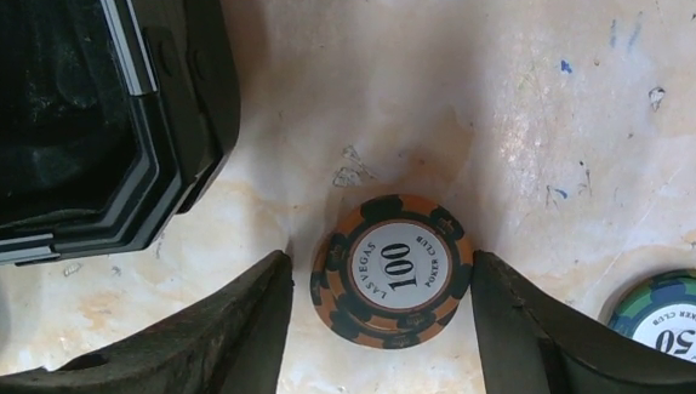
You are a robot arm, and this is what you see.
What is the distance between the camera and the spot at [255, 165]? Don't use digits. Fourteen centimetres.
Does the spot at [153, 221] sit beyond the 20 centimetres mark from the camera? No.
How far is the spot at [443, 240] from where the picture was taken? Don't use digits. Fourteen centimetres.
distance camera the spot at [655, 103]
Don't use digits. Thirteen centimetres.
